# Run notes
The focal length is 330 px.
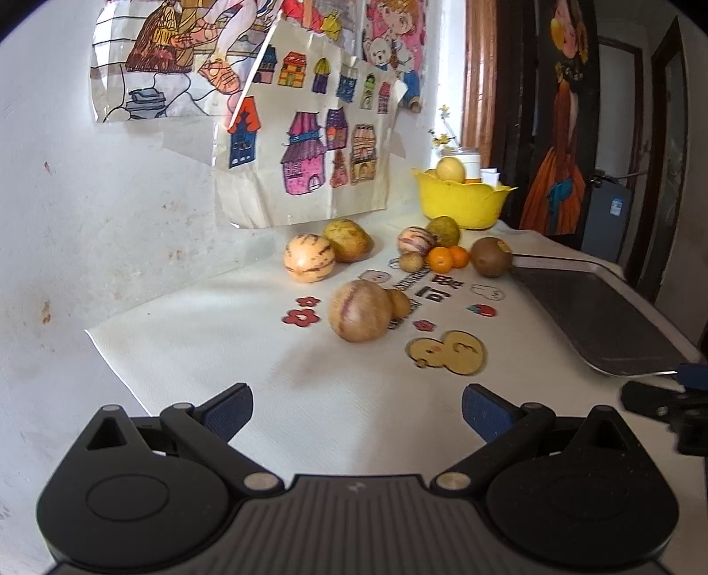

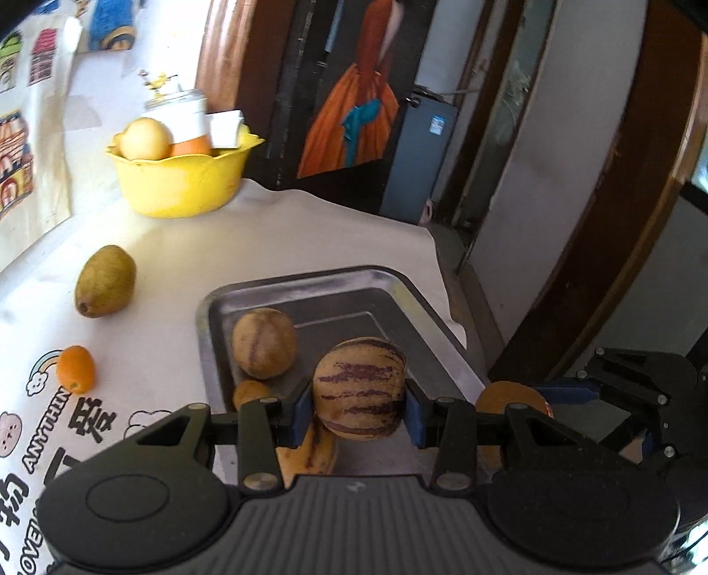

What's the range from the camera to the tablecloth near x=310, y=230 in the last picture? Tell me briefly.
Its depth is about 0.42 m.
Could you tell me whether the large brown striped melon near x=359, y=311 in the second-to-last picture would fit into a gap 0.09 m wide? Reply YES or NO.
YES
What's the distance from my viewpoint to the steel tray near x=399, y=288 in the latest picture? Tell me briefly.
Around 0.32 m.
